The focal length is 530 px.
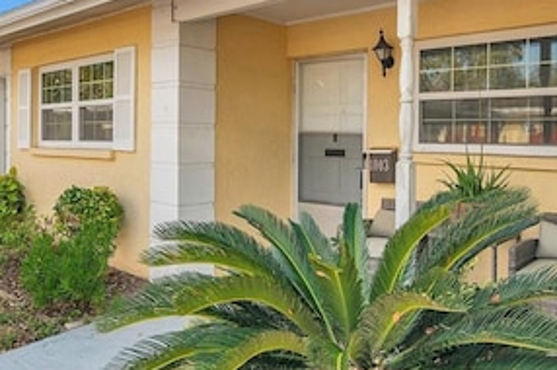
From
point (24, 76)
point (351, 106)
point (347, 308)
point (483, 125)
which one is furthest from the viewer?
point (24, 76)

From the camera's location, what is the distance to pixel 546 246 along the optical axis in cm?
414

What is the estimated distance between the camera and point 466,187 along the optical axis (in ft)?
13.6

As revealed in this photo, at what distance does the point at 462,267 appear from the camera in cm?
208

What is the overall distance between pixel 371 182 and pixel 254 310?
12.8ft

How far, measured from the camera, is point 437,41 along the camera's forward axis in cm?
496

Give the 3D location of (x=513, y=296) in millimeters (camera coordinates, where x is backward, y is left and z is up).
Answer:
(-1727, -751, -350)

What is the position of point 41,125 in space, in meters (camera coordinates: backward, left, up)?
(-7.36, 3.24, 0.84)

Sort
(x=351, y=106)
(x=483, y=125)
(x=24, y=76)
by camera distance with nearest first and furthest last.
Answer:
(x=483, y=125) < (x=351, y=106) < (x=24, y=76)

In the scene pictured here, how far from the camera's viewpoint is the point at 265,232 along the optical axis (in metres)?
2.04

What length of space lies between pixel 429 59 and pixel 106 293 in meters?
3.83

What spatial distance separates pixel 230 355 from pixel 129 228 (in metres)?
4.76

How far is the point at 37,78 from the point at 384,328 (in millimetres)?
7091

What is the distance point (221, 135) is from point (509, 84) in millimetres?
2827

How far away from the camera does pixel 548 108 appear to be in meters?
4.41

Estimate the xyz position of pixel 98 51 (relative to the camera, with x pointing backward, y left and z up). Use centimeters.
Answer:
(-622, 212, 159)

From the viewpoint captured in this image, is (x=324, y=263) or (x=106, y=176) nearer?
(x=324, y=263)

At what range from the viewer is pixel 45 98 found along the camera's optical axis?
7256 mm

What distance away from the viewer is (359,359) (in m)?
1.61

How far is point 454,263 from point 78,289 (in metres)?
3.67

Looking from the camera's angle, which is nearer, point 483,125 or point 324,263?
point 324,263

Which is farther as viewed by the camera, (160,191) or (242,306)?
(160,191)

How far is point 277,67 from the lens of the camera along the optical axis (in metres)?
6.05
